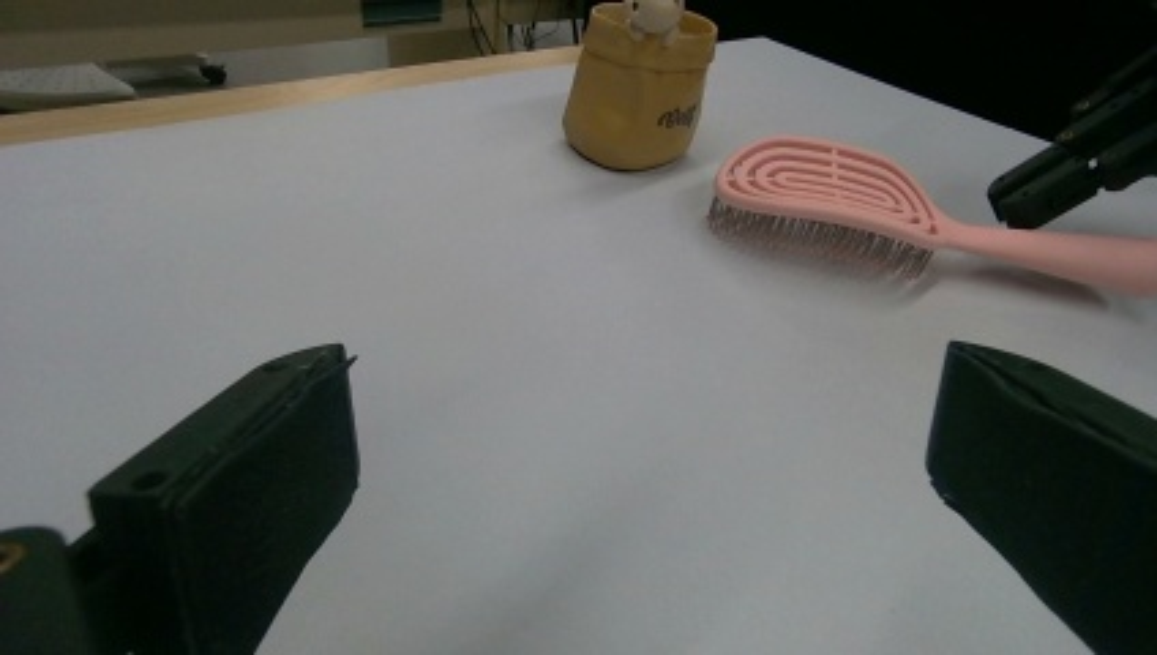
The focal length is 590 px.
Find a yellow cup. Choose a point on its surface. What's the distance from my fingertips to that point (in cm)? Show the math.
Where the fingertips would meet: pixel (629, 367), depth ≈ 11.4 cm
Yellow cup: pixel (637, 85), depth ≈ 32.3 cm
Ahead = object depth − fingertip depth = 32.3 − 11.4 = 20.9 cm
Right of the fingertips ≈ 2.2 cm
Down from the fingertips ≈ -14.0 cm
Distance = √(ahead² + right² + down²) = √(20.9² + 2.2² + (-14.0)²) = 25.3 cm
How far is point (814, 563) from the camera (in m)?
0.17
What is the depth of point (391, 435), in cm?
18.8
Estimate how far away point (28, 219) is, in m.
0.25
